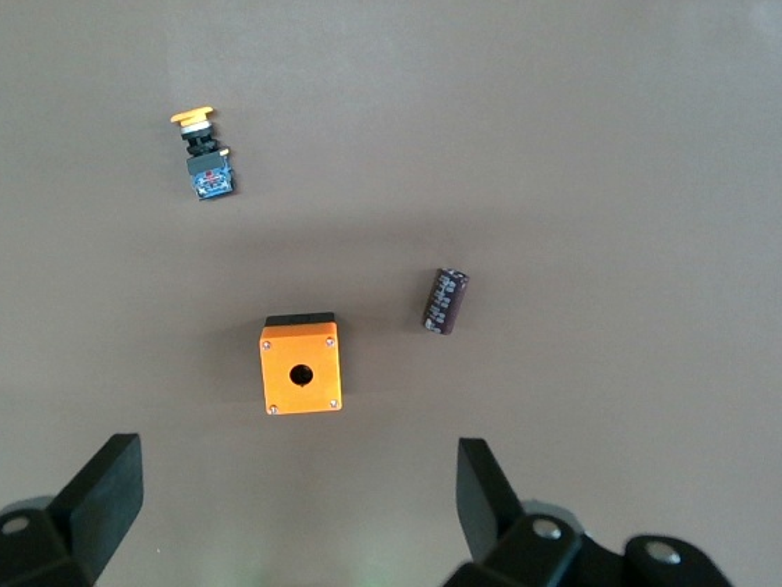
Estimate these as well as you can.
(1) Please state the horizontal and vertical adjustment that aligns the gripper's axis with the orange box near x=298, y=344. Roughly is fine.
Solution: 2 cm left, 6 cm down
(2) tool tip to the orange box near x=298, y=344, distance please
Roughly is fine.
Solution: approx 33 cm
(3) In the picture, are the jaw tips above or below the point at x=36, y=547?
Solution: above
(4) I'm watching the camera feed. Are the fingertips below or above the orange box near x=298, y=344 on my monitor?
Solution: below
